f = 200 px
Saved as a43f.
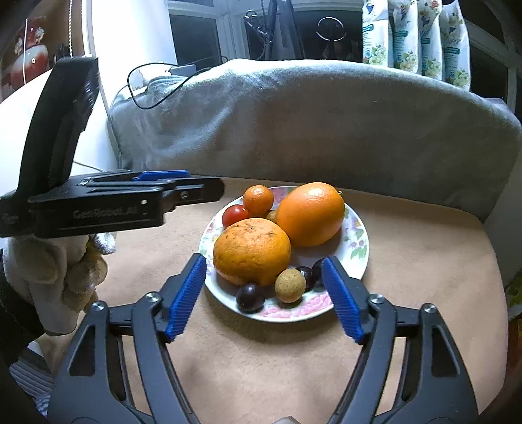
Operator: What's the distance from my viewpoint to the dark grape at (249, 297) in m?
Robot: 0.146
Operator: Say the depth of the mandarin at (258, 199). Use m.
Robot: 0.230
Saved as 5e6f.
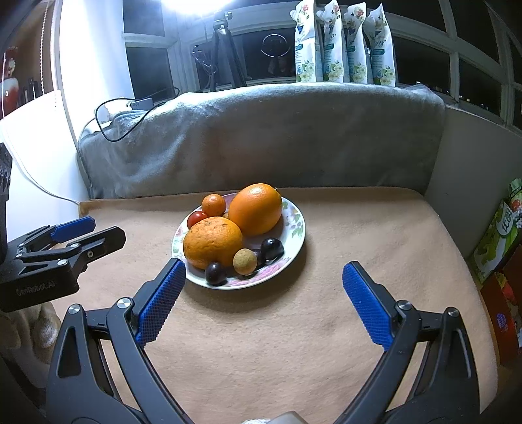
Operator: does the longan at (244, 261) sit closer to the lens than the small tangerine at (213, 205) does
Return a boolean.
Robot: True
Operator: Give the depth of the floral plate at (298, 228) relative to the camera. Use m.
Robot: 0.248
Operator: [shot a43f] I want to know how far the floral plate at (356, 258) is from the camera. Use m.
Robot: 0.176
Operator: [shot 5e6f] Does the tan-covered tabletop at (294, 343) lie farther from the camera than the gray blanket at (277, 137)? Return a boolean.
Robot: False
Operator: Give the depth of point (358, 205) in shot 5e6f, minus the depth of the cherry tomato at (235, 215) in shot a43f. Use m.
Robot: 0.073
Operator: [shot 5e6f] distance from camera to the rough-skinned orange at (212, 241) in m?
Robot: 0.208
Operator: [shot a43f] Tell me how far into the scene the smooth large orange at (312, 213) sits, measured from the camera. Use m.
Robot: 0.184
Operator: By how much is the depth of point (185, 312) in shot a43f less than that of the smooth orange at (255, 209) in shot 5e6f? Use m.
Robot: 0.167
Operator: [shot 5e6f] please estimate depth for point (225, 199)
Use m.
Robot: 0.328
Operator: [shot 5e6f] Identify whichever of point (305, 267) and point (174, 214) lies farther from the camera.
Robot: point (174, 214)
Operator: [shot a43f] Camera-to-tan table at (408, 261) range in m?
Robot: 0.178
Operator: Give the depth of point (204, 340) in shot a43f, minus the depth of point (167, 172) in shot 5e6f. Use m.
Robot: -0.180
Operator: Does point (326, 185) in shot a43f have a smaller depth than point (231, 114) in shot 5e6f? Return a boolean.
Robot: True
